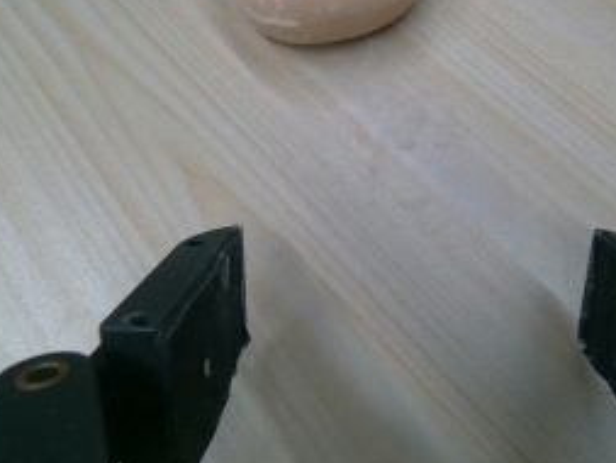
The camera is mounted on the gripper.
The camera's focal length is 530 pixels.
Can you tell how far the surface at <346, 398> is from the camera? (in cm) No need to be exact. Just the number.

11

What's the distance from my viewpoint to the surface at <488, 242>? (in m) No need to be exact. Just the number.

0.12

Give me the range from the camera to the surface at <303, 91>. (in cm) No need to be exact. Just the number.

14

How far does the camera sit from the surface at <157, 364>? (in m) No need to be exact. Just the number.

0.07

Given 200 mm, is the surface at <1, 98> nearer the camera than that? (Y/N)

Y

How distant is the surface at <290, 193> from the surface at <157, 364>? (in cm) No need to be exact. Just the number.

7

